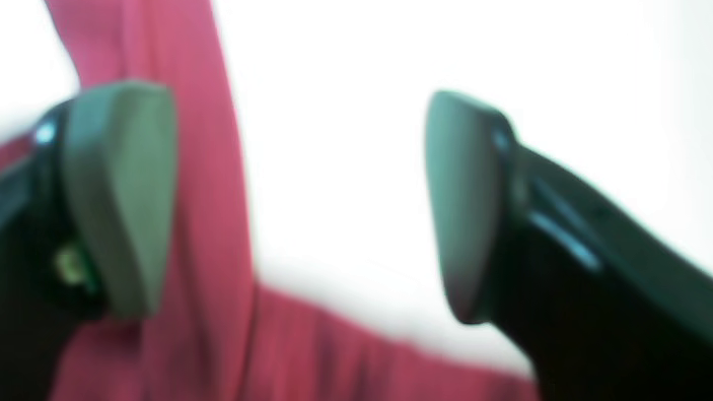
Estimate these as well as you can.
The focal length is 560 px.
Distance of the point at (348, 258) from the lens? Use centimeters. 20.7cm.
How far away does the point at (519, 298) sit from the point where this was shot? Use centimeters. 8.6cm.
I need to know if the point at (594, 230) is closer than 3cm to the camera. No.
